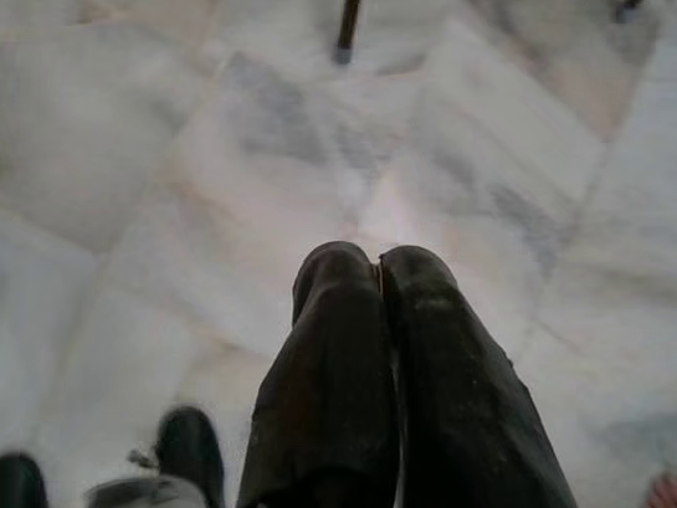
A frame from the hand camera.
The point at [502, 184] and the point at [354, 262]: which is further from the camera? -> The point at [502, 184].
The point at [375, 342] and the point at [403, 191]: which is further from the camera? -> The point at [403, 191].
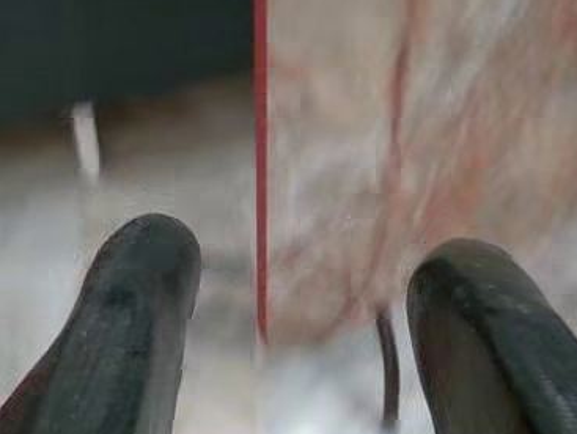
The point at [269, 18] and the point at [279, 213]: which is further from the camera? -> The point at [279, 213].
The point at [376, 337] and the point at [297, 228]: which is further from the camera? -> The point at [376, 337].
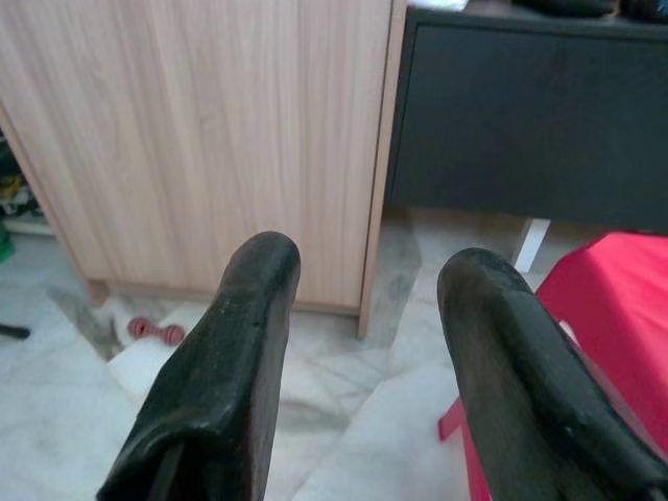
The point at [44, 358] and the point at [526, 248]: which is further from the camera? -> The point at [526, 248].
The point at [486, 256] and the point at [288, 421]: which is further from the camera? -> The point at [288, 421].
